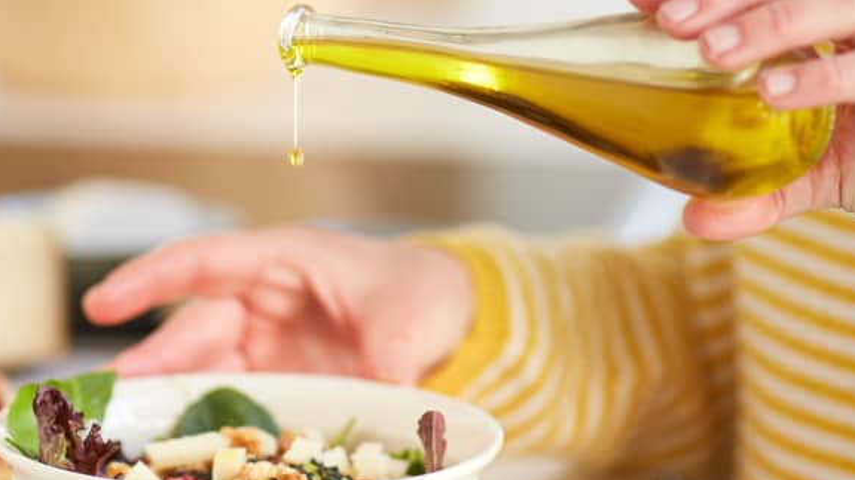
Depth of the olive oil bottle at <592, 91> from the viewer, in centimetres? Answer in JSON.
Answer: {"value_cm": 79.4}
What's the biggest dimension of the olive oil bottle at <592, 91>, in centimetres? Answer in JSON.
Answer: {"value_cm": 19.7}
